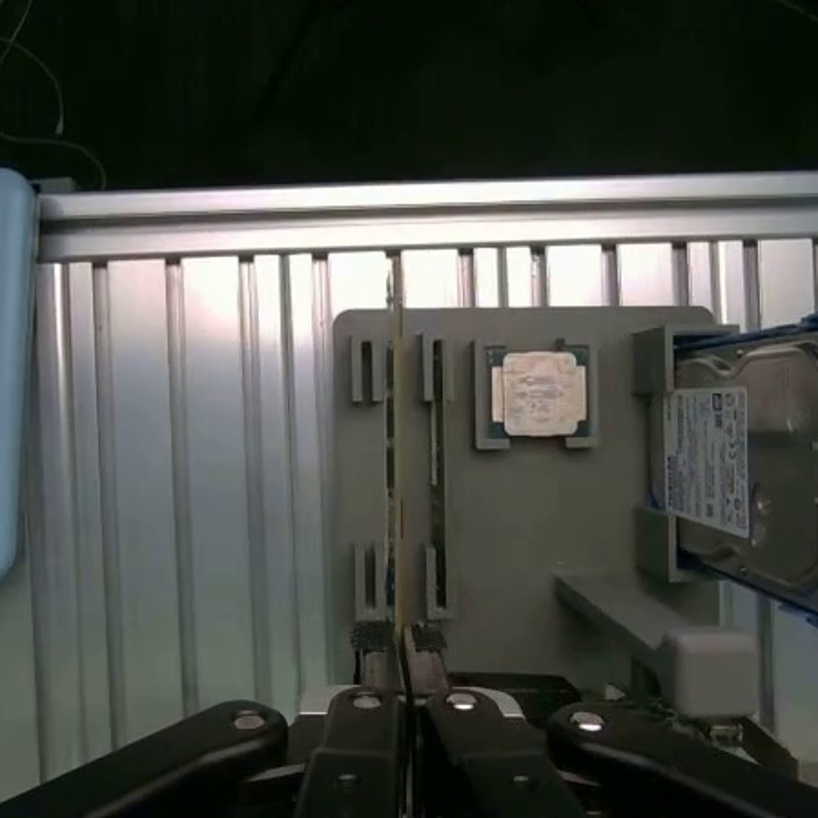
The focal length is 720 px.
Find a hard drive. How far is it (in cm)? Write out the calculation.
Pixel: (777, 476)
Endpoints: (777, 332), (783, 600)
Size in pixels = √((783 - 777)² + (600 - 332)²) = 268 px
True size ≈ 10.3 cm
Depth = focal length × true size / size in pixels = 720 × 10.3 / 268 = 27.7 cm
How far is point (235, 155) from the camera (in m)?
1.218
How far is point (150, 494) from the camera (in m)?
0.388
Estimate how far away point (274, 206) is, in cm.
39.1
